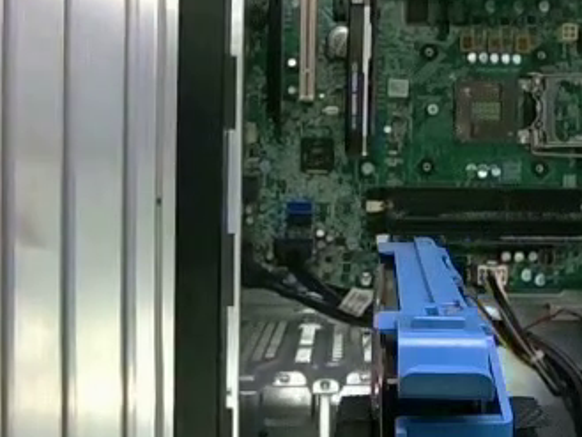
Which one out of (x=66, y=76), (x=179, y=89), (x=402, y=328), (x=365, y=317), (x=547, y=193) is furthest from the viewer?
(x=66, y=76)

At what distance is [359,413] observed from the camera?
147mm

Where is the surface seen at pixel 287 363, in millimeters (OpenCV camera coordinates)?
(-1, 72, 362)

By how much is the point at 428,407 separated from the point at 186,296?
0.626ft

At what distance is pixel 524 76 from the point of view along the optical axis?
0.439 meters

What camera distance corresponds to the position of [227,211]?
310 millimetres

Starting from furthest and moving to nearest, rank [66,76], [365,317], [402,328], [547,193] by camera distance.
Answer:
[66,76] → [547,193] → [365,317] → [402,328]

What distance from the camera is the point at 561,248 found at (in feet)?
1.470

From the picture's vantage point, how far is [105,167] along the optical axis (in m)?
0.487

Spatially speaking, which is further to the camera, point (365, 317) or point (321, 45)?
point (321, 45)

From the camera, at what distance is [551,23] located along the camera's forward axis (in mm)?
436

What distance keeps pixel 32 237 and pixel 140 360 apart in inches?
4.26

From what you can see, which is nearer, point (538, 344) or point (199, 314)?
point (199, 314)

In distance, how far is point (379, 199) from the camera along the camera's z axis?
0.439 meters

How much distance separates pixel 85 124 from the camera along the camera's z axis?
486 mm

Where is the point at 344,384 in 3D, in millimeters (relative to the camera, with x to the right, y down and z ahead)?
(25, 75, 323)

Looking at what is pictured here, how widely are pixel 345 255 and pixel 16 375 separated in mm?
234

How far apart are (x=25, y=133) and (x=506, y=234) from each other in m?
0.324

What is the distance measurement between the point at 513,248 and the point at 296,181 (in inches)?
5.81

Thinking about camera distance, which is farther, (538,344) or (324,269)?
(324,269)

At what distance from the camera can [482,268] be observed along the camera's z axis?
437 mm

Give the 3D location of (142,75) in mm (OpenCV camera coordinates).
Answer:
(-98, -96, 480)

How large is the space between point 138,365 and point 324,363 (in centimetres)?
18.1
